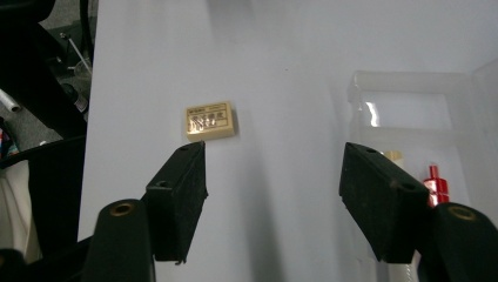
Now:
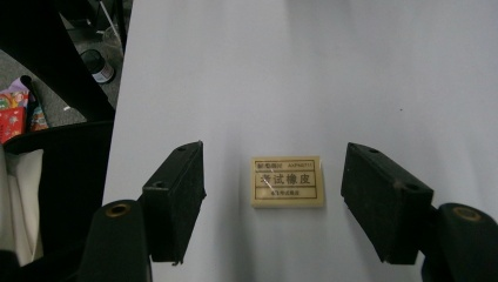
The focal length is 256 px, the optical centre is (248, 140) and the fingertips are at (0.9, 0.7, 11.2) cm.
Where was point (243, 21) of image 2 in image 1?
[179, 25]
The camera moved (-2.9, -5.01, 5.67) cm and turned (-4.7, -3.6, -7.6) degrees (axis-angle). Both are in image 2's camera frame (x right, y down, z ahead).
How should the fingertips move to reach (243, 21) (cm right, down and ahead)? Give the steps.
Match in image 1: (179, 25)
Lens distortion: small
With the camera's turn undone = (179, 25) rotated by (4.7, 3.6, 7.6) degrees = (211, -7)
Parallax in x = 211 - 243 = -32 px
Pixels from centre = 211 - 248 = -37 px
Depth = (focal length * move right - pixels from centre * move ahead) / parallax = (256 * (-2.9) - (-37) * 5.67) / (-32) = (-742.4 - (-209.79)) / (-32) = -532.61 / (-32) = 16.6 cm
Right of the camera = (x - centre x) * depth / focal length = (243 - 248) * 16.6 / 256 = -0.3 cm
Down from the camera = (y - centre y) * depth / focal length = (21 - 140) * 16.6 / 256 = -7.7 cm
From the fingertips = (right, down, depth) - fingertips = (-0.3, -7.7, 16.6) - (0.9, 0.7, 11.2) = (-1.2, -8.4, 5.4) cm
Between the fingers? no
